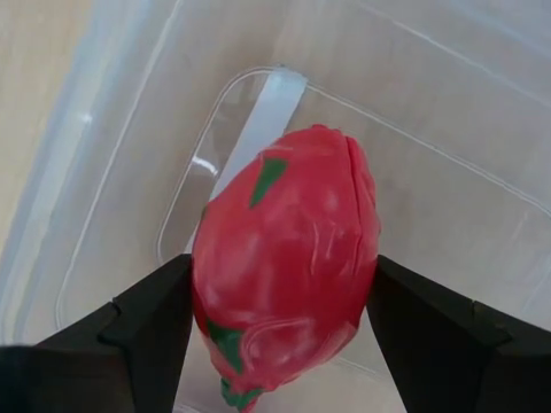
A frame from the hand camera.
Which of the point at column 313, row 171 and the point at column 493, row 53 is at the front, depth-wise? -> The point at column 313, row 171 sits closer.
What's the depth to the point at column 265, row 265, in cm? No need to be exact. -> Roughly 8 centimeters.
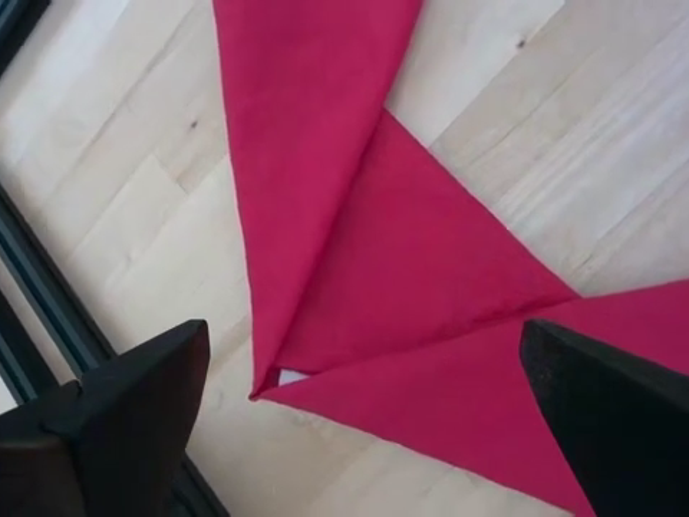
Which of the point at column 652, row 105 and the point at column 105, row 392 is at the front, depth-wise? -> The point at column 105, row 392 sits closer.
What's the depth to the point at column 175, row 89, in cm? No need to be exact. -> Roughly 31 centimeters.
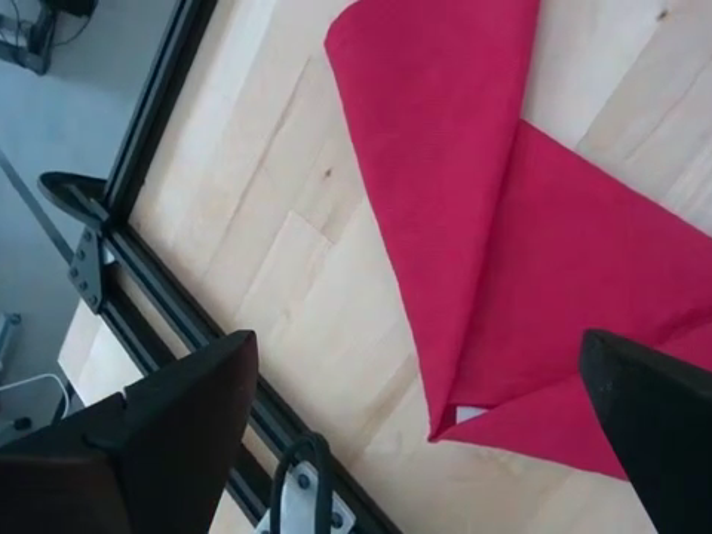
Which of the point at column 146, row 209 and the point at column 51, row 346 is at the front, depth-wise? -> The point at column 146, row 209 sits closer.
What's the depth to the point at column 663, row 444, in cm? No need to be exact. -> Roughly 8 centimeters.
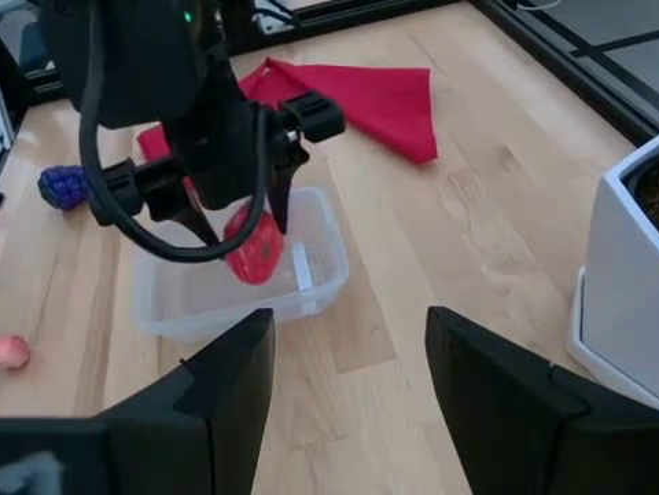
Which of the point at column 335, row 39 and the point at column 481, row 149 is at the front, depth-wise? -> The point at column 481, row 149 sits closer.
What's the depth to the point at column 372, row 186, in cm? No need to be exact. -> Roughly 47 centimeters.
